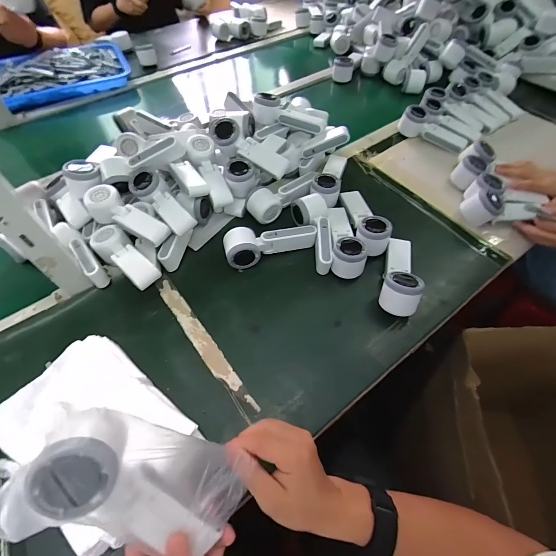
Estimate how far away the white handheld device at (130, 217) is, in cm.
54.9
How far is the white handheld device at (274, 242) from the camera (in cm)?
57.1
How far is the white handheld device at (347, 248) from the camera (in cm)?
57.7
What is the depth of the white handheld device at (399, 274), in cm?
53.4
